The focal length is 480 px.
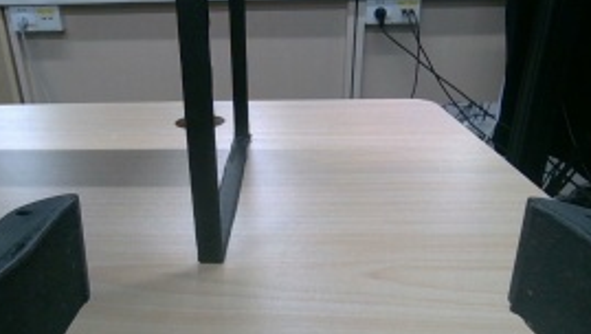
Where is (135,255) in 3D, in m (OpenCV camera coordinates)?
(-0.095, 0.053, 0.274)

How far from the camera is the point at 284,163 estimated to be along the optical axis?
16.36 inches

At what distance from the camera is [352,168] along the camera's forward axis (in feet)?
1.343

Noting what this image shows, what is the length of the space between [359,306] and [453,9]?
148.7 centimetres

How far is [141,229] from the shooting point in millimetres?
305

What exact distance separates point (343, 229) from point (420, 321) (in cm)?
9.4

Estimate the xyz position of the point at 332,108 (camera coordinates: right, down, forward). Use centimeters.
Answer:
(4.4, -7.0, 58.9)

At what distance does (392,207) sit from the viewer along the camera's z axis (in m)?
0.338

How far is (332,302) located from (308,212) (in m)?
0.099

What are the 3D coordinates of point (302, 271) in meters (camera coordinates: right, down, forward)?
(0.003, 0.057, 0.262)

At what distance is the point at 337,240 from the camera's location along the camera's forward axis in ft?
0.965

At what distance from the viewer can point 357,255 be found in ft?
0.913

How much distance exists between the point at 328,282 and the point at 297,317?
3.4 cm

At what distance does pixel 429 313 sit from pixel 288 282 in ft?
0.232

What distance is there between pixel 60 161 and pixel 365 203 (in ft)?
0.895

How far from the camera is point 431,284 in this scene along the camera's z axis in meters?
0.253

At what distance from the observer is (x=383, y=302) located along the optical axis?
0.238 meters

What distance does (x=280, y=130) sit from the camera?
0.507 metres
